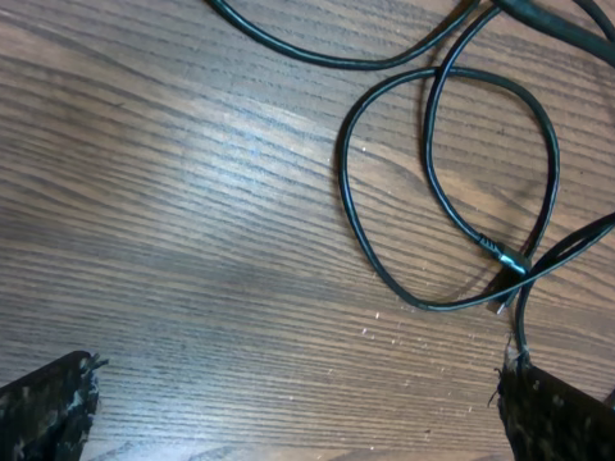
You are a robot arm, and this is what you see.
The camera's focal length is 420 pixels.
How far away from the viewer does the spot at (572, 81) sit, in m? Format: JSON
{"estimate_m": 0.242}

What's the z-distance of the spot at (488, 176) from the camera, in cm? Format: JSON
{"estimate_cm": 23.3}

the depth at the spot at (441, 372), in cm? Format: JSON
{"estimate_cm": 24.5}

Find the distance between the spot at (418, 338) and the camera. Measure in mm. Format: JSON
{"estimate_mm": 235}

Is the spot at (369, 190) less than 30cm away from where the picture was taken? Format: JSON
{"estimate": true}

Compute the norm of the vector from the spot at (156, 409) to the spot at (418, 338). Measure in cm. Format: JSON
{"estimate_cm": 14.1}

